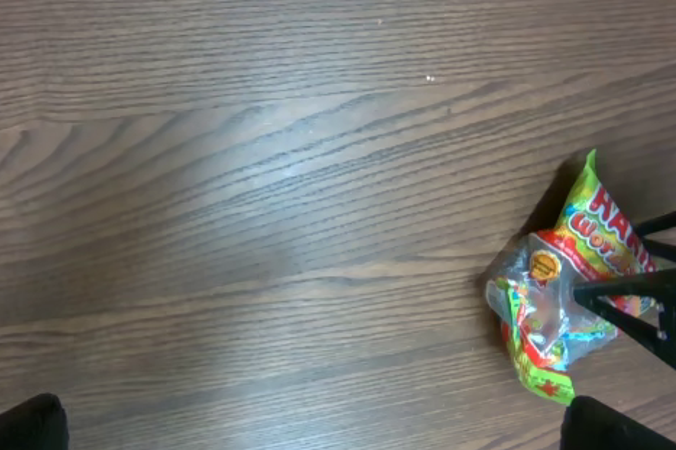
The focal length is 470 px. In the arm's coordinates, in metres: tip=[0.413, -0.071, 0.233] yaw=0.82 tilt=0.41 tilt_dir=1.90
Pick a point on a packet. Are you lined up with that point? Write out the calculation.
Packet: pixel (589, 249)
Going straight down, the gripper lands at: (237, 269)
Error right in the picture ≈ 0.245 m
Error up in the picture ≈ 0.017 m
Picture right, in the arm's axes = (cos(yaw), sin(yaw)) = (cos(0.82), sin(0.82)) = (0.682, 0.731)
Picture up, in the arm's axes = (-sin(yaw), cos(yaw)) = (-0.731, 0.682)
Move = error right × picture right + error up × picture up = 0.245 × (0.682, 0.731) + 0.017 × (-0.731, 0.682) = (0.155, 0.191) m
New position = tip + move = (0.413, -0.071) + (0.155, 0.191) = (0.568, 0.120) m
Distance to move = √(0.155² + 0.191²) = 0.246 m
Lined up (within 0.02 m)? 0.246 ≥ 0.02, so no
